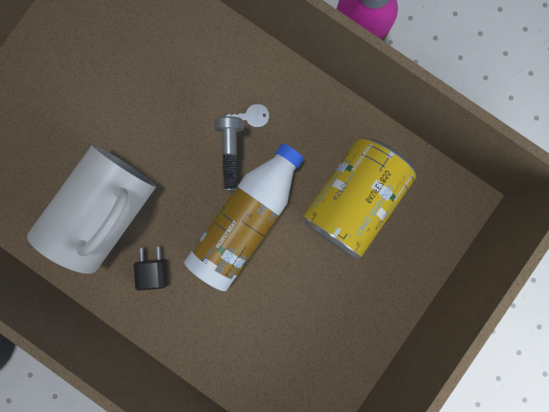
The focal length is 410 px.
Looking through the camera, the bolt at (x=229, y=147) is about 42.2 centimeters away.
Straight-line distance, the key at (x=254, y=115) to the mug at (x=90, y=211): 20.6 centimeters.
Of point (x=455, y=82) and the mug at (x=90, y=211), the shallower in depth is the mug at (x=90, y=211).
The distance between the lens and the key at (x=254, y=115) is 47.5 centimeters.
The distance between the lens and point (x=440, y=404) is 34.7 centimeters.
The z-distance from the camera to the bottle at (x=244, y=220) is 41.7 centimeters.
